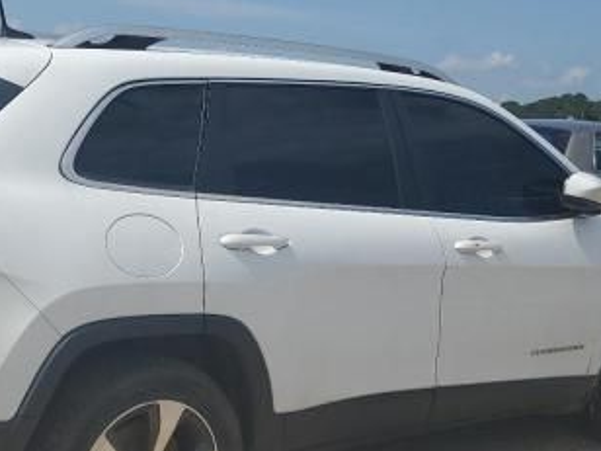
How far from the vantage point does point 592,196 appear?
176 inches

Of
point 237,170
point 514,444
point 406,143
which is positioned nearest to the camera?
point 237,170

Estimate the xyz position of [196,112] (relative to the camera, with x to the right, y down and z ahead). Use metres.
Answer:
(-0.36, -0.39, 3.33)

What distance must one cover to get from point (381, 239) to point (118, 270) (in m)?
1.14

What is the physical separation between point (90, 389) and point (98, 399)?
0.04m

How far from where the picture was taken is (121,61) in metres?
3.19

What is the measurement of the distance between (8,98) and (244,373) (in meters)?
1.20

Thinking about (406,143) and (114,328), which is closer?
(114,328)

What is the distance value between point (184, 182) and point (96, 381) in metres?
0.72

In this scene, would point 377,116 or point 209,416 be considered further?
point 377,116

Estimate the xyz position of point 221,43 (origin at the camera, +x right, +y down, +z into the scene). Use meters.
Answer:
(-0.30, -0.67, 3.64)

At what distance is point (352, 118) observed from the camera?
3815 millimetres

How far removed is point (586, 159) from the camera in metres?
11.3

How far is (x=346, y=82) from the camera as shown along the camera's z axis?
3.83 meters

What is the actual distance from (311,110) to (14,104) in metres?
1.19

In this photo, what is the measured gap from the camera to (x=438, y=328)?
12.8 ft

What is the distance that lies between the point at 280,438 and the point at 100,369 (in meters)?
0.80

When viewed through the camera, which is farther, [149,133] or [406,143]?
[406,143]

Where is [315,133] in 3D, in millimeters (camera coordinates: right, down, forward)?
(49, -337, 3663)

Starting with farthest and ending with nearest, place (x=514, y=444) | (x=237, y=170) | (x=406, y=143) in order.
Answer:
(x=514, y=444) → (x=406, y=143) → (x=237, y=170)

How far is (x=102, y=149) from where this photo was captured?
9.97 feet

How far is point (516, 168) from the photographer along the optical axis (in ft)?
14.5

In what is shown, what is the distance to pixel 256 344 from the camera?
328 cm
